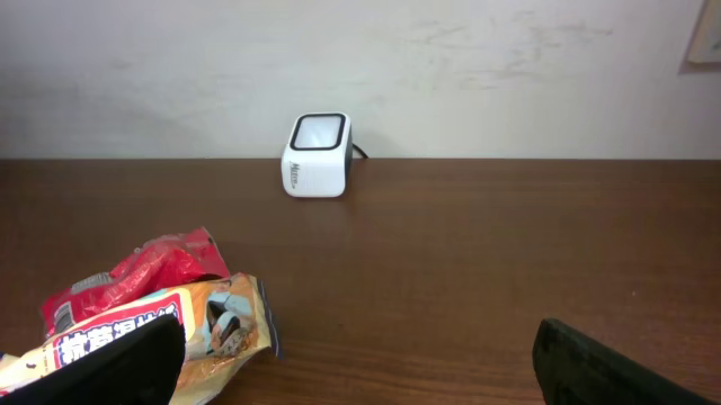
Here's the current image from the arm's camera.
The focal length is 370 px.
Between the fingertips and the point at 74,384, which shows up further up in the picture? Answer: The fingertips are further up in the picture.
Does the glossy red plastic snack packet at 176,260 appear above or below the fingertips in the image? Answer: In the image, the glossy red plastic snack packet at 176,260 is above the fingertips.
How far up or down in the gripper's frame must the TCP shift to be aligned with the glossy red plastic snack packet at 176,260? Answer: It's 11.5 cm down.
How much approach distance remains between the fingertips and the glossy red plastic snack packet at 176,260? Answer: 20.6 cm in the pointing direction.
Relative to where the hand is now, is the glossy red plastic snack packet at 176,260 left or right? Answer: Easy: left.
